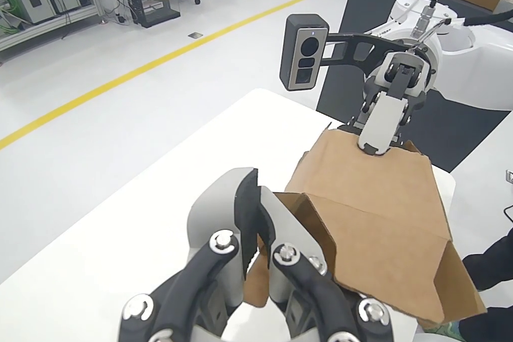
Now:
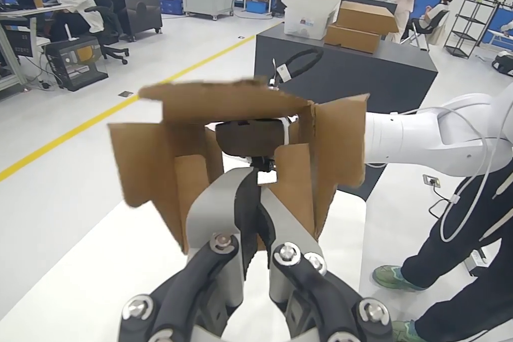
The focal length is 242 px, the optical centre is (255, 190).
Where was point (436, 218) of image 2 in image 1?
[511, 219]
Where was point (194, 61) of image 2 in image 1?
[268, 7]
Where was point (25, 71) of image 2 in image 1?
[104, 3]
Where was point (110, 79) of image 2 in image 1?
[182, 19]
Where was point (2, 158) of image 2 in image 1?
[79, 85]
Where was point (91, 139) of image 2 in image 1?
[159, 78]
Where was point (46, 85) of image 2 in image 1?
[122, 19]
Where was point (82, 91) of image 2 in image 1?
[154, 29]
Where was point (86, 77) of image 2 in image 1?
[160, 14]
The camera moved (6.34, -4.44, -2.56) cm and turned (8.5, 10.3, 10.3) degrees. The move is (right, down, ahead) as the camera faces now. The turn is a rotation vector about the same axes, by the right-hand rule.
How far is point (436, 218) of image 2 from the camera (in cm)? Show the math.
In image 1: (511, 219)
Lens distortion: too large to triangulate
Depth ≈ 155.8 cm
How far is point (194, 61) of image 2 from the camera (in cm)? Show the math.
In image 1: (268, 7)
Lens distortion: too large to triangulate
Depth ≈ 327.6 cm
